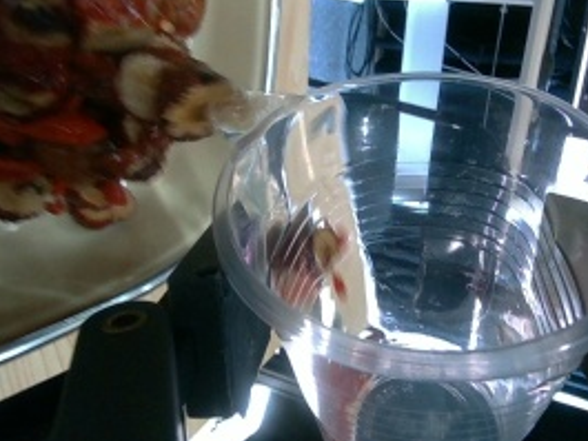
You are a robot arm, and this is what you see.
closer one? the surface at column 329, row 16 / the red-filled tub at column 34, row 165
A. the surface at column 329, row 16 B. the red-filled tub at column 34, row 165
B
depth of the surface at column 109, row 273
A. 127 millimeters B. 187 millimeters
A
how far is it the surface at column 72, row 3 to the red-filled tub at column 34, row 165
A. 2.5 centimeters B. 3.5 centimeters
B
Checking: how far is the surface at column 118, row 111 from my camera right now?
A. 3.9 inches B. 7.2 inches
A
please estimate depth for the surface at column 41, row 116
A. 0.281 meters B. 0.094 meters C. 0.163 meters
B
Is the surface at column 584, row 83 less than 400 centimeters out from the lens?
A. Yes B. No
A
